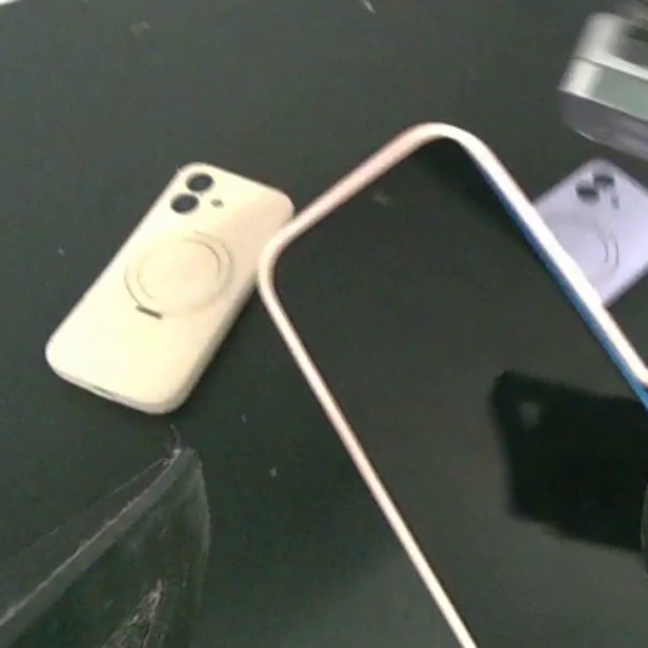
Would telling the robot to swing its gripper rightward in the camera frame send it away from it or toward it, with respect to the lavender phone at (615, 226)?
Toward it
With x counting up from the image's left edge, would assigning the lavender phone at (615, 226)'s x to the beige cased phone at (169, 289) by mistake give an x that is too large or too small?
Too large
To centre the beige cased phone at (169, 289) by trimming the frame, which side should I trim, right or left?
Right
